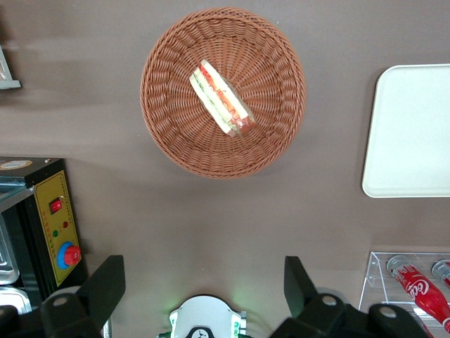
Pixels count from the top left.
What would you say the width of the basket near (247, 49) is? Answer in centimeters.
Around 29.0 centimeters, I'd say.
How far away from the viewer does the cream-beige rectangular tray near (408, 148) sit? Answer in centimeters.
55.2 centimeters, roughly.
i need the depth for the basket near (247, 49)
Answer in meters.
Around 0.490 meters.
